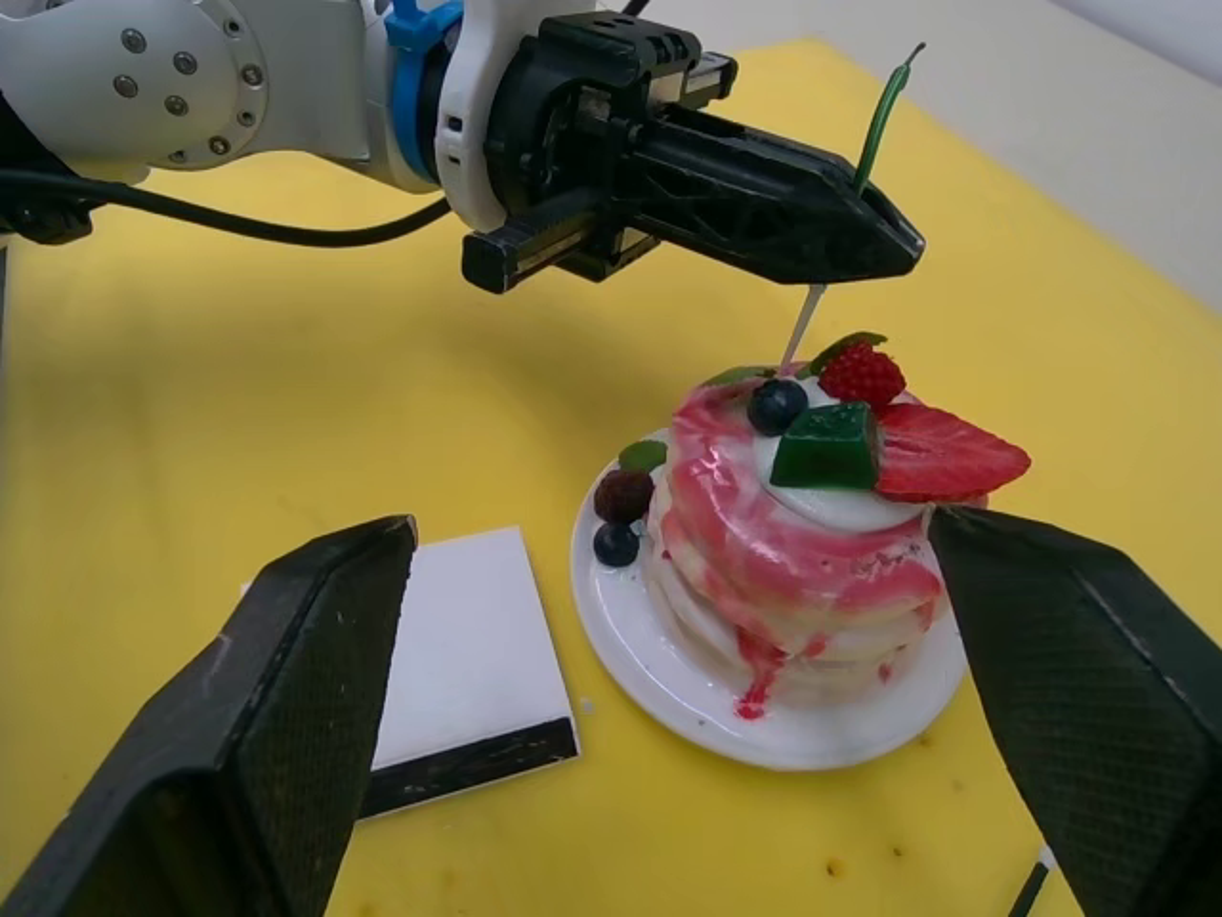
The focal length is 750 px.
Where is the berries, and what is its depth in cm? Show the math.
Location: (776, 405)
Opposite edges: (751, 422), (803, 387)
Apparent span = sqrt((803 - 751)^2 + (422 - 387)^2) = 63 px
Real span ≈ 1.5 cm
Distance from the camera = focal length * real span / apparent span = 750 * 1.5 / 63 = 17.9 cm
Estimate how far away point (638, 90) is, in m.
0.172
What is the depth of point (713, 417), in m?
0.195
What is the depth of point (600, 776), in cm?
20.1
